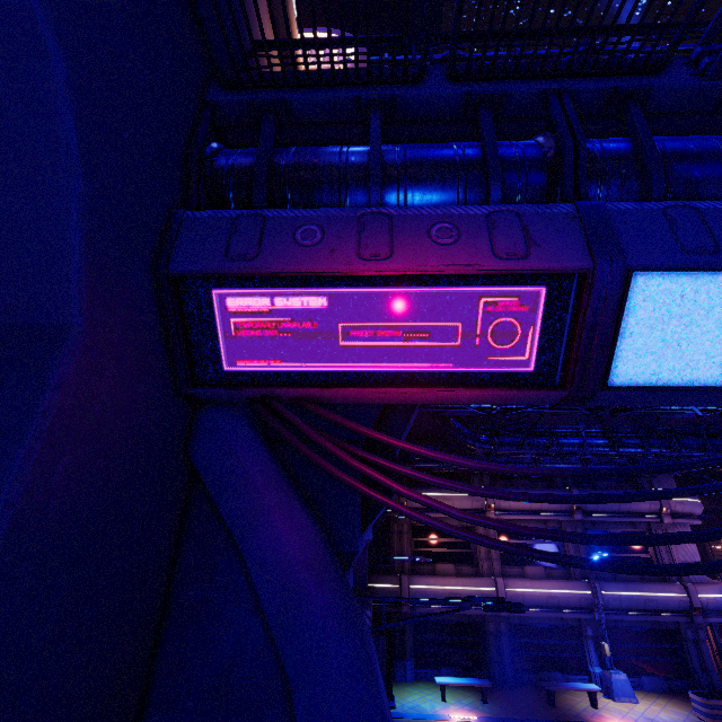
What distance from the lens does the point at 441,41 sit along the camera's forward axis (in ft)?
19.3

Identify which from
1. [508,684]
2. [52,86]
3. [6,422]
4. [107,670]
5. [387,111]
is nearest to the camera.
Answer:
[6,422]

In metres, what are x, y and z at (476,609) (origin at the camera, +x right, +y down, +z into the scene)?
(6.12, 13.17, 19.11)

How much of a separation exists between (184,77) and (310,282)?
11.0 feet

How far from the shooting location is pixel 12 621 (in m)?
2.50

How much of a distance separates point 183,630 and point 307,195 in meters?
5.57

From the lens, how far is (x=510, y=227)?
4113mm

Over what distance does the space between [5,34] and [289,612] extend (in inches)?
227

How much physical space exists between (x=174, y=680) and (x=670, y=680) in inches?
1014

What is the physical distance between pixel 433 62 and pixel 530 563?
23792mm

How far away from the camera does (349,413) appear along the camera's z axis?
6859 mm

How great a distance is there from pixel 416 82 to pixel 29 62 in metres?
4.36

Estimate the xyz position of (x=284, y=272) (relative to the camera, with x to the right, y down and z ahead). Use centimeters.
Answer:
(-85, -98, 401)

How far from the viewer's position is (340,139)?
570 centimetres

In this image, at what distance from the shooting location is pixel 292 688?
365 centimetres

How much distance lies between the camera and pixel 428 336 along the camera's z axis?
425 centimetres

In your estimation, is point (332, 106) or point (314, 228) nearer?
point (314, 228)

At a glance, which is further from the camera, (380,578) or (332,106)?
(380,578)

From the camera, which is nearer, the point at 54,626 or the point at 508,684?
the point at 54,626

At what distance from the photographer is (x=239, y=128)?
557cm

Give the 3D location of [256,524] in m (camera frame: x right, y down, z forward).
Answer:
(-1.25, 1.95, 4.32)

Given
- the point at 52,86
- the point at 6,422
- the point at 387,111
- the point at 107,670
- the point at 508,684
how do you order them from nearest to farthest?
the point at 6,422 < the point at 52,86 < the point at 107,670 < the point at 387,111 < the point at 508,684

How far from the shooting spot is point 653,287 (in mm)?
3947
